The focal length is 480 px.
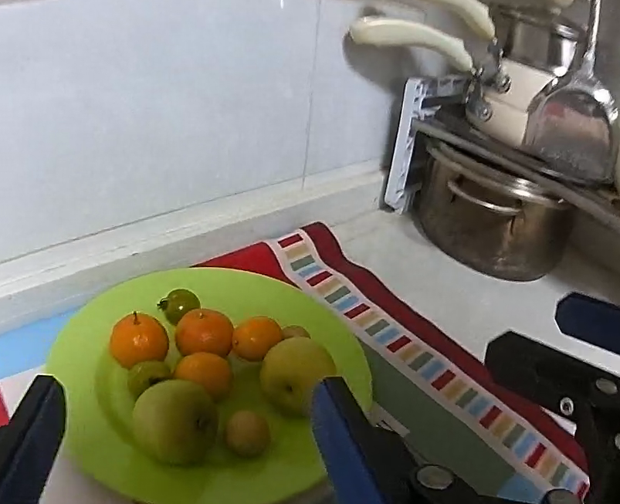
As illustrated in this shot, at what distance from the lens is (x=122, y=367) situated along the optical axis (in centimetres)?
30.5

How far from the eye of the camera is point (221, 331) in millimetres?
319

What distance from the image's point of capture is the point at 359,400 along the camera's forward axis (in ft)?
1.00

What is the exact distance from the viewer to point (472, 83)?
1.599ft

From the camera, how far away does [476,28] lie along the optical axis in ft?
1.39

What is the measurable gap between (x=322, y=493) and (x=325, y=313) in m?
0.15

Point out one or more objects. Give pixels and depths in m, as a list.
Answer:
- round lime-green plastic plate [312, 474]: 0.254 m

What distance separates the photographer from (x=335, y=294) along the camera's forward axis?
16.85 inches

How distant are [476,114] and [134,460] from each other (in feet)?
1.51

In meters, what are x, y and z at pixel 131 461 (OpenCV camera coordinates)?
(-0.097, 0.121, 0.239)

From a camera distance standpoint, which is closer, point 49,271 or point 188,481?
point 188,481

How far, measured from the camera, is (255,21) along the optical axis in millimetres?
361

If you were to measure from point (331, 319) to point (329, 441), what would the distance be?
0.26 m

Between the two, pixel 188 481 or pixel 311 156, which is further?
pixel 311 156

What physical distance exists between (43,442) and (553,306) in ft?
1.67

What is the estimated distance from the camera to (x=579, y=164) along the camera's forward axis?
40.7 cm

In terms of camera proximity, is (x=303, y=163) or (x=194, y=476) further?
(x=303, y=163)

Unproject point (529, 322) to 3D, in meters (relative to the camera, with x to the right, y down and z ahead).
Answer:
(0.228, 0.067, 0.445)
